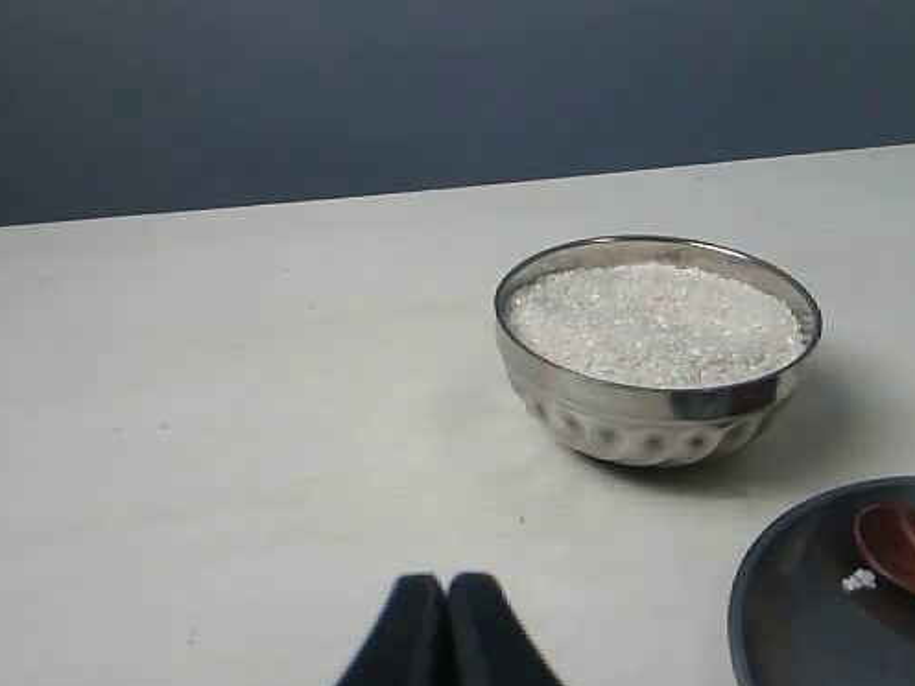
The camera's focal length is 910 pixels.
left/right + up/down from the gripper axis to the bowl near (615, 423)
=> The alignment correction needed for the bowl near (615, 423) in the tool frame is 0.069 meters right and 0.060 meters down.
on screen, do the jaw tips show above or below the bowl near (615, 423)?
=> In the photo, the jaw tips are below the bowl near (615, 423).
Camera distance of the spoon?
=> The image puts the spoon at a depth of 0.346 meters.
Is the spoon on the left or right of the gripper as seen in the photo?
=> To center on the spoon, the arm must translate right.
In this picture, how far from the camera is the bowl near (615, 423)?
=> The depth of the bowl near (615, 423) is 0.354 meters.
